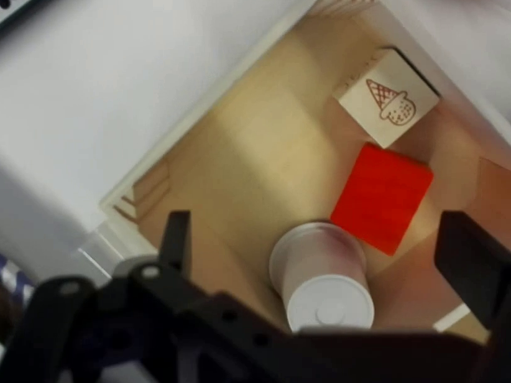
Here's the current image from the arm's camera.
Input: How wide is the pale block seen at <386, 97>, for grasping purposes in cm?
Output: 3.1
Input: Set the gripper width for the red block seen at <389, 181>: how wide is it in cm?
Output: 3.3
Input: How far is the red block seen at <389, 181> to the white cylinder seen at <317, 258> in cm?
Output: 4.9
